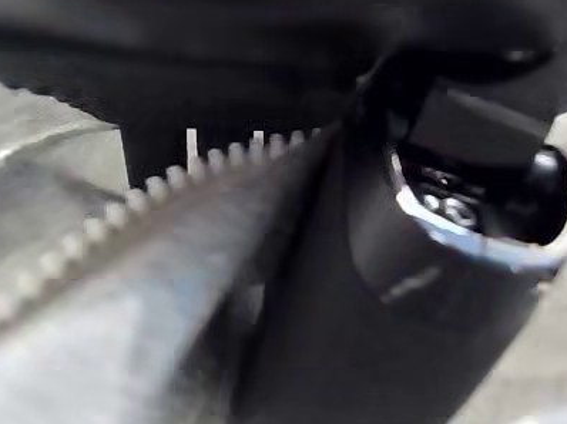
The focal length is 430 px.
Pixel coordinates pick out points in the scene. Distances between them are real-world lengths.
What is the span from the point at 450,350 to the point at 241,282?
0.037 metres

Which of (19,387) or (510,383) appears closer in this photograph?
(19,387)

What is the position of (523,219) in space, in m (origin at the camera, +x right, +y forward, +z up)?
(0.038, 0.069, -0.001)

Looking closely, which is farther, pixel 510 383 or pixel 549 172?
pixel 510 383

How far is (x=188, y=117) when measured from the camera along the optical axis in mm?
80

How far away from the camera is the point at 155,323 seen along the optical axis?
0.237 ft

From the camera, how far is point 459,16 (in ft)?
0.185

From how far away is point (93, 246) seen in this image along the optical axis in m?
0.075

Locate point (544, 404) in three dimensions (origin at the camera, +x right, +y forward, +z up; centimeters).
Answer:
(6.0, 10.3, -4.4)

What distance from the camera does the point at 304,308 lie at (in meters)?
0.077

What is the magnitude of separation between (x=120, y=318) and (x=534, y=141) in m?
0.072

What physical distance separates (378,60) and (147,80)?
36 millimetres

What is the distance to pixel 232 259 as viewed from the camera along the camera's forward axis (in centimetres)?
7.7

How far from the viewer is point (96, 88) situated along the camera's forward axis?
7.1 cm

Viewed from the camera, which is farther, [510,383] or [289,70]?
[510,383]

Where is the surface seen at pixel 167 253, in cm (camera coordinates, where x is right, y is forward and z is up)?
(-2.0, 7.5, -0.7)

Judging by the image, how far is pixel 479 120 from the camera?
0.065 meters

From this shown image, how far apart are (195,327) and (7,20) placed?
0.053 m

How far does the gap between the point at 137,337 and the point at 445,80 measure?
6.3cm

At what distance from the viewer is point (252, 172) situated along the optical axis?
81 mm
